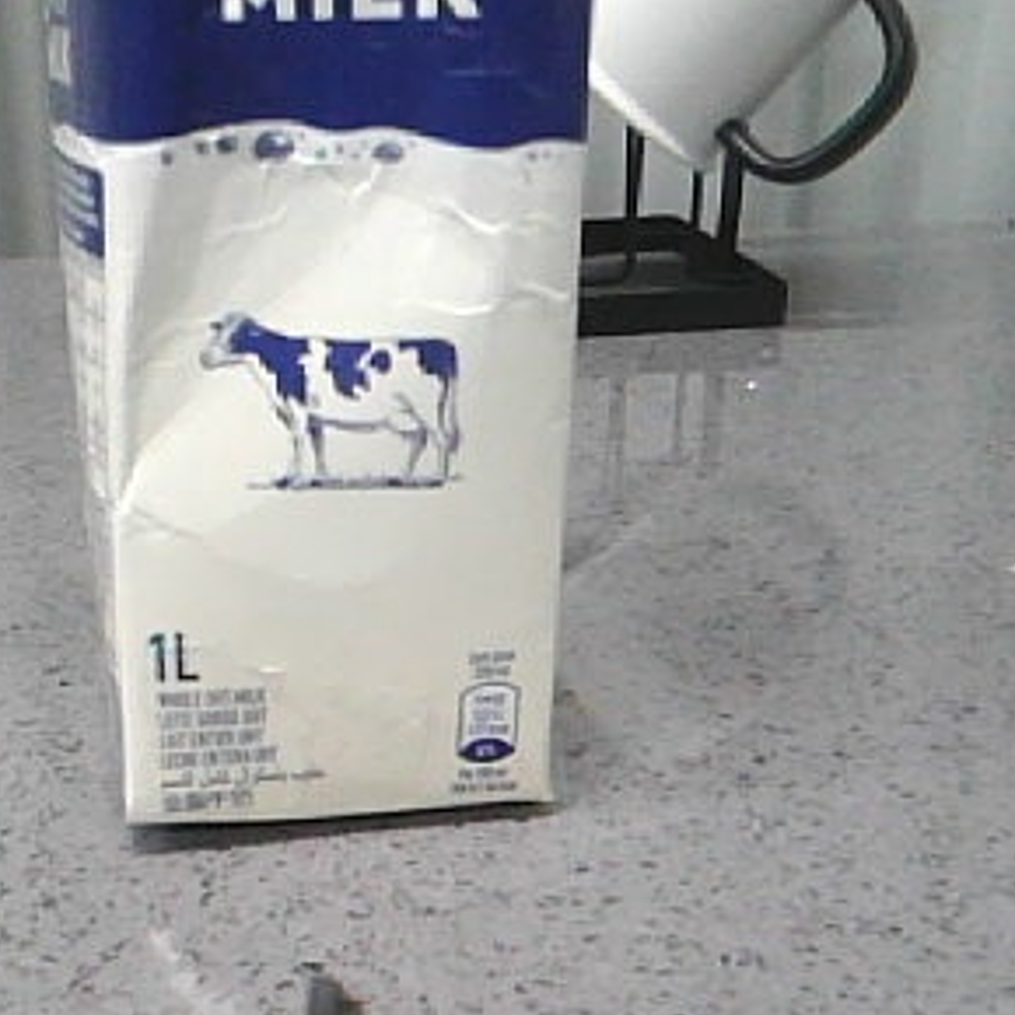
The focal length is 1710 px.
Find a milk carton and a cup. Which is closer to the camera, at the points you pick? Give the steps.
Milk carton: pixel (323, 180), depth ≈ 24.4 cm
Cup: pixel (687, 57), depth ≈ 52.2 cm
Comparison: 24.4 < 52.2
Answer: milk carton
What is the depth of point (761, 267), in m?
0.61
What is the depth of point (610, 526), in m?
0.42
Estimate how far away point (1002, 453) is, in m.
0.46
